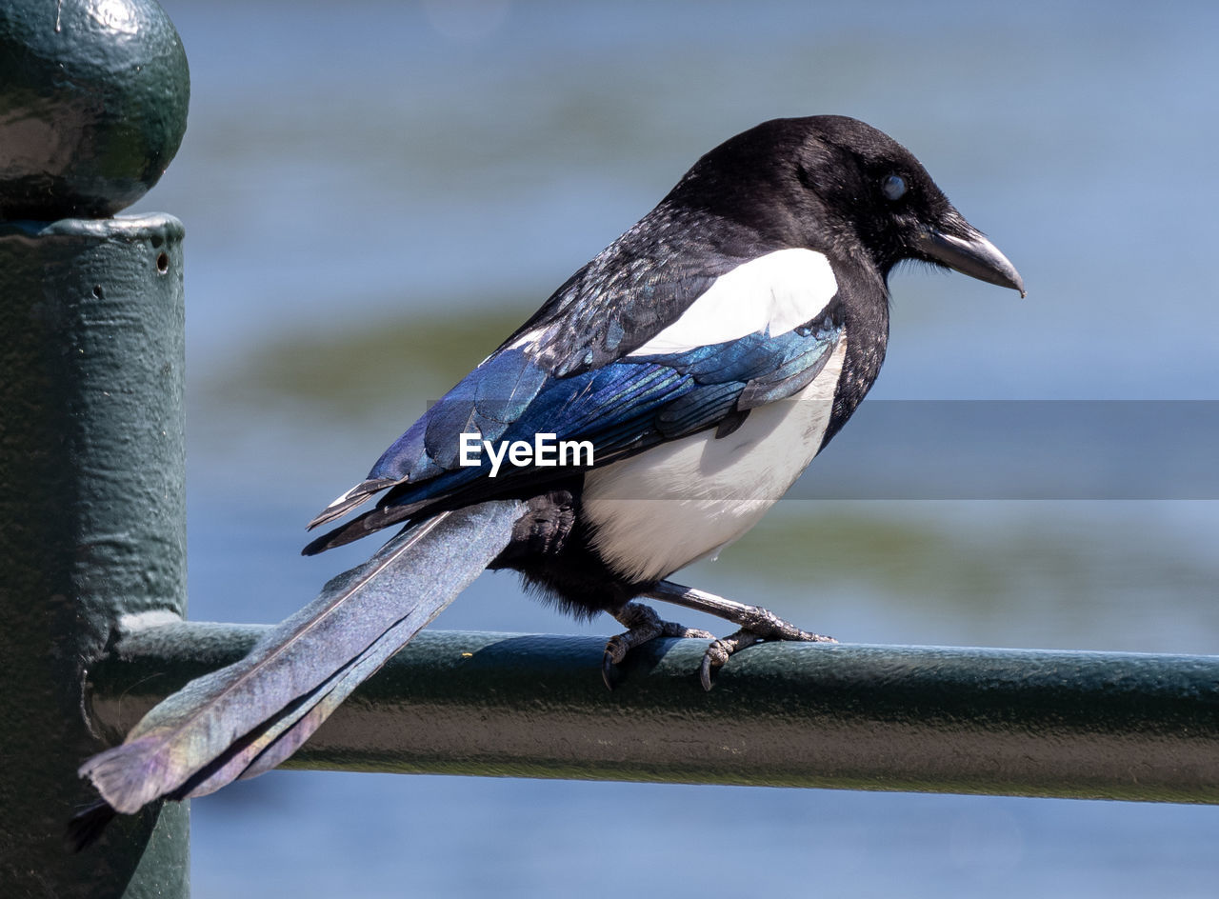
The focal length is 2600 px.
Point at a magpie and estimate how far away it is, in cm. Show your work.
Location: (648, 415)
Endpoints: (84, 839), (932, 182)
Apparent span = sqrt((932 - 84)**2 + (839 - 182)**2) = 1073 px
True span ~ 35.0 cm
Depth = focal length * true span / apparent span = 2600 * 35.0 / 1073 = 84.8 cm
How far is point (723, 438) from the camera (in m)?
0.857
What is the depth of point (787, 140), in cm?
95.7
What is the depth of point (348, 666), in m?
0.668
